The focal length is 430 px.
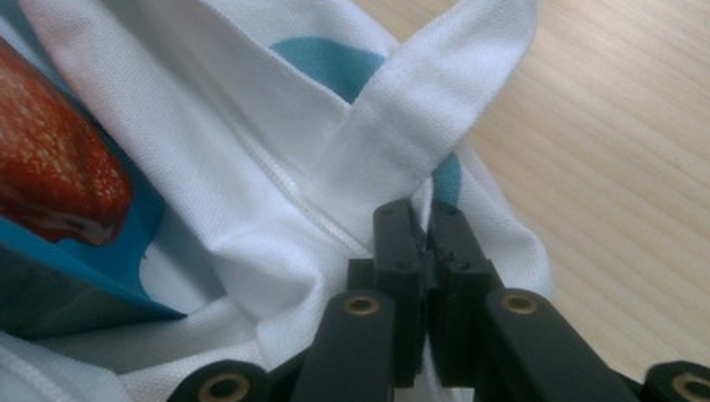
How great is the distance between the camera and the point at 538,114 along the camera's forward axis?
0.174 meters

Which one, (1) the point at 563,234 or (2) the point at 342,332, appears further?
(1) the point at 563,234

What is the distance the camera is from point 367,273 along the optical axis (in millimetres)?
87

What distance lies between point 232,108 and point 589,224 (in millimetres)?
135

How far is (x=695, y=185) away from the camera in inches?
6.21

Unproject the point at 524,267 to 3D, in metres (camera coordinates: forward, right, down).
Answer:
(0.123, 0.050, 0.020)

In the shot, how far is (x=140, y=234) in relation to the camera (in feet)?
0.450

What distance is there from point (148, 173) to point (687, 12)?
0.814ft

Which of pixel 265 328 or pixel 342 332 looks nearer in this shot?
pixel 342 332

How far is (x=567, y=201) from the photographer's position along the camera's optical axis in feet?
0.512

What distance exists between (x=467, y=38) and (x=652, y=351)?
116mm

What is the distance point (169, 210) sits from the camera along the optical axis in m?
0.150

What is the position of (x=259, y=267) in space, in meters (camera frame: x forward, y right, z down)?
(0.119, -0.026, 0.019)

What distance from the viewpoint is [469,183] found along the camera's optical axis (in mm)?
127

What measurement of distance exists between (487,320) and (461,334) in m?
0.011

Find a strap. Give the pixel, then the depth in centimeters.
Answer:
(430, 110), 11.3 centimeters

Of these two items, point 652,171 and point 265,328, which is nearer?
point 265,328

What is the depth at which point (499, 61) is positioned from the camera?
12.7cm
